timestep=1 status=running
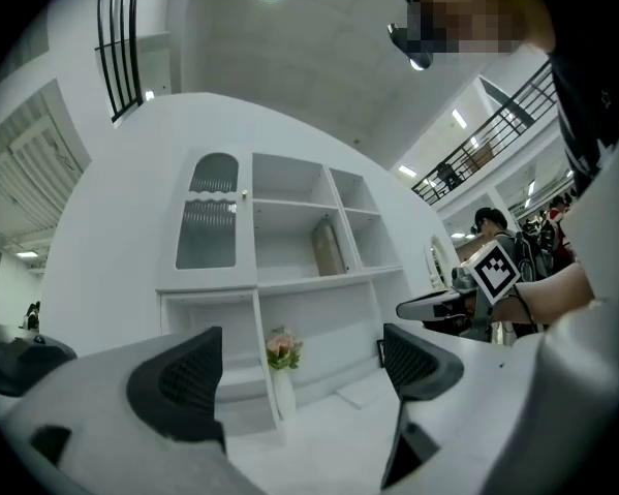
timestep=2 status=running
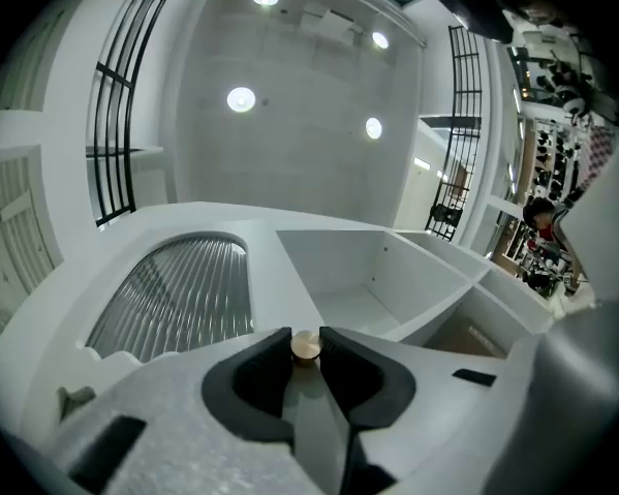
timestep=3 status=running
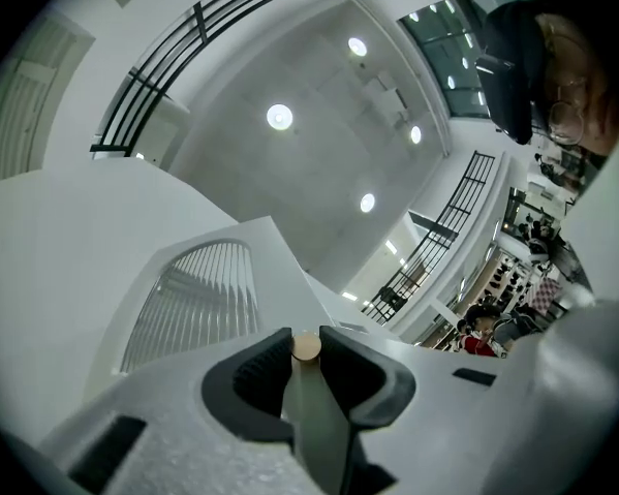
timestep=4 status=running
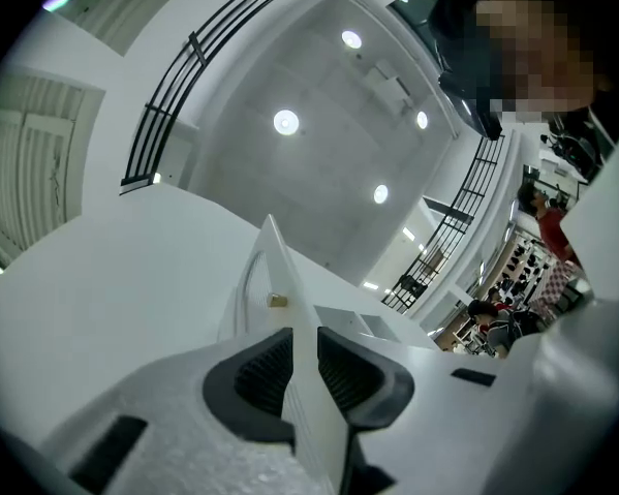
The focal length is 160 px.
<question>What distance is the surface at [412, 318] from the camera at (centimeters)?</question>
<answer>About 379.4 cm</answer>
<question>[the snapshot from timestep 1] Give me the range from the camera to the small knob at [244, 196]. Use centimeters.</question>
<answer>About 53.4 cm</answer>
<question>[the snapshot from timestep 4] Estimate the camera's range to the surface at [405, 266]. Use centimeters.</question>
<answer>About 652.6 cm</answer>
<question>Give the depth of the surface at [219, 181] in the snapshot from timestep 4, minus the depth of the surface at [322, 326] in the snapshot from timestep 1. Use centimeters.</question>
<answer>302.1 cm</answer>
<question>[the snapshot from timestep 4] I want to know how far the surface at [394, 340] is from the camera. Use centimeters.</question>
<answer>About 84.9 cm</answer>
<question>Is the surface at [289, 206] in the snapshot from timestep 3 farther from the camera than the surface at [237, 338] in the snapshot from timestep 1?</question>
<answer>Yes</answer>
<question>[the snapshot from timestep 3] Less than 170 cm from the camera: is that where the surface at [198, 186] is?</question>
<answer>No</answer>
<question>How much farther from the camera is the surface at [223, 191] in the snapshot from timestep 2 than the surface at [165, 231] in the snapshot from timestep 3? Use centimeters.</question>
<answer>311.2 cm</answer>
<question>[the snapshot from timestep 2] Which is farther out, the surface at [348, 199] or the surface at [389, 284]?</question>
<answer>The surface at [348, 199]</answer>
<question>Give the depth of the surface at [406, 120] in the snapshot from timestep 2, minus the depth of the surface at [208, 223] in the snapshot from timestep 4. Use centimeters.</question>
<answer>249.3 cm</answer>
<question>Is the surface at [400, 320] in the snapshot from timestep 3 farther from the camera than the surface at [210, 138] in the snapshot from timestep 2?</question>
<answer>Yes</answer>
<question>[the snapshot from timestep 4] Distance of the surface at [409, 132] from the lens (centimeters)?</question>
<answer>About 422.9 cm</answer>
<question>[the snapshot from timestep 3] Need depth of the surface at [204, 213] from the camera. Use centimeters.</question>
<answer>About 126.1 cm</answer>
